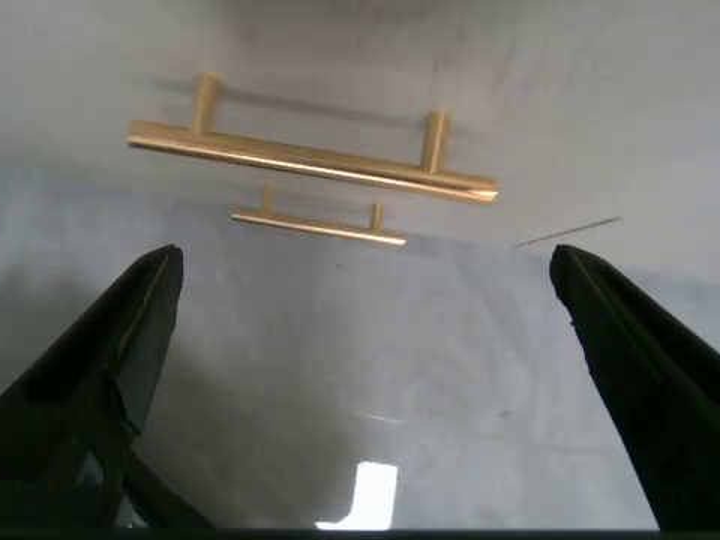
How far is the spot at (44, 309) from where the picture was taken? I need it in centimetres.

58.9 cm

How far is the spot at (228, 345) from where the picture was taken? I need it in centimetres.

60.9 cm

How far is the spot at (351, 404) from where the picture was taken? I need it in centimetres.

62.1 cm

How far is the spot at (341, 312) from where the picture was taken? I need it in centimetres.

61.6 cm

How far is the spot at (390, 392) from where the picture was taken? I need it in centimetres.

62.6 cm

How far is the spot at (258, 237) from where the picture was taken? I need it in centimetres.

59.7 cm

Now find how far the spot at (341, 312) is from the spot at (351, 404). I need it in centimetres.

11.7 cm

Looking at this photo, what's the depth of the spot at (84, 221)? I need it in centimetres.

58.4 cm

